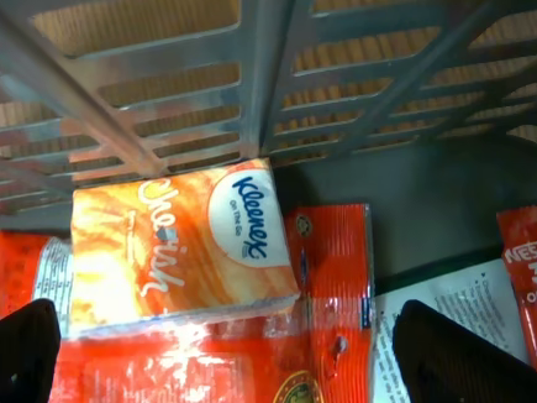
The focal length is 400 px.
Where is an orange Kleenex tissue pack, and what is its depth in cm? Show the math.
Location: (184, 249)
Edge pixels: (72, 261), (283, 227)
Span in pixels = √((283 − 72)² + (261 − 227)²) = 214 px
Real span ≈ 7.1 cm
Distance from the camera = focal length × real span ÷ span in pixels = 400 × 7.1 ÷ 214 = 13.3 cm
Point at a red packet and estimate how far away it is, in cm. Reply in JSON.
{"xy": [331, 318], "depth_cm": 16.2}
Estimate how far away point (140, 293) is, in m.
0.128
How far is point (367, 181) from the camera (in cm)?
18.1
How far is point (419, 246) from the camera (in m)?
0.181
